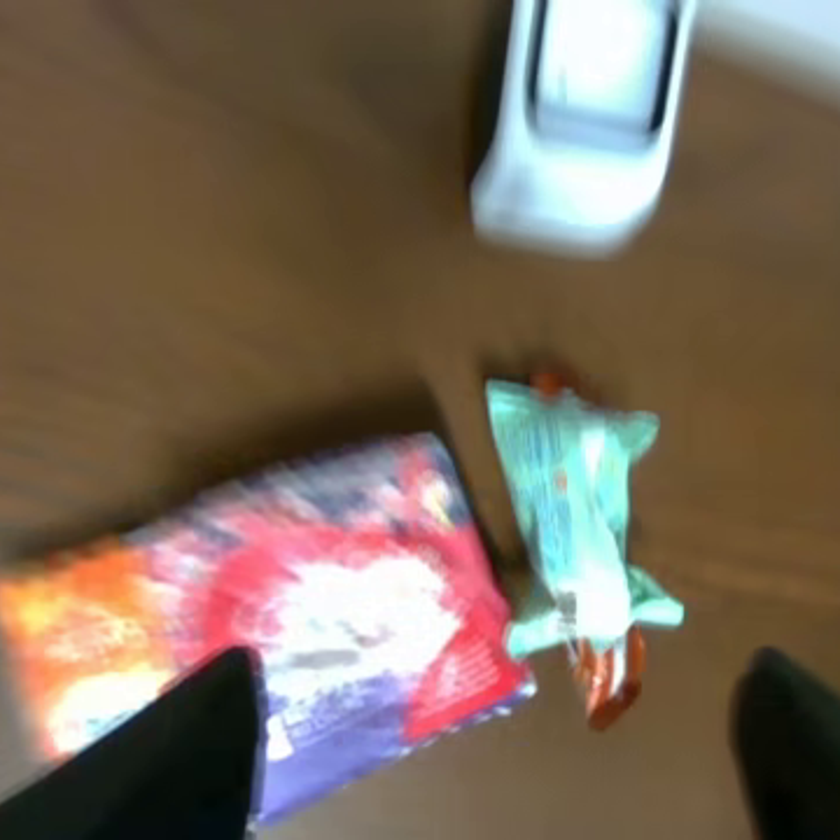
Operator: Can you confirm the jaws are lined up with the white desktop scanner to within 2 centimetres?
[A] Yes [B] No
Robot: B
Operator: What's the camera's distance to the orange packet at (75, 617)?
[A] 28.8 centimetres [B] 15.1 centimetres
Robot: A
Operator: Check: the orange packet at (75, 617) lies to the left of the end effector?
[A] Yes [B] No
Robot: A
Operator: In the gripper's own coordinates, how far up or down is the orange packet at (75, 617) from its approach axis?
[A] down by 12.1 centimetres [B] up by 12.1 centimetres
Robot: A
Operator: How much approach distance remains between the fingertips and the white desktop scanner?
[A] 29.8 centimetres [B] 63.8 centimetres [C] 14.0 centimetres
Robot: A
